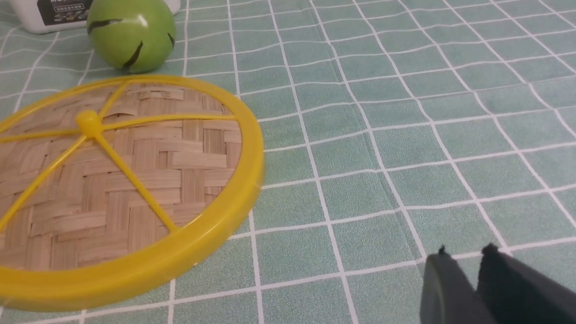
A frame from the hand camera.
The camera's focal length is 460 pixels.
pixel 541,305 depth (from camera) (cm): 10
pixel 120,225 depth (from camera) (cm): 26
pixel 256,231 depth (from camera) (cm): 28
pixel 309,59 depth (from camera) (cm): 44
pixel 317,176 depth (from camera) (cm): 32
pixel 181,244 depth (from camera) (cm): 25
depth at pixel 57,281 (cm): 24
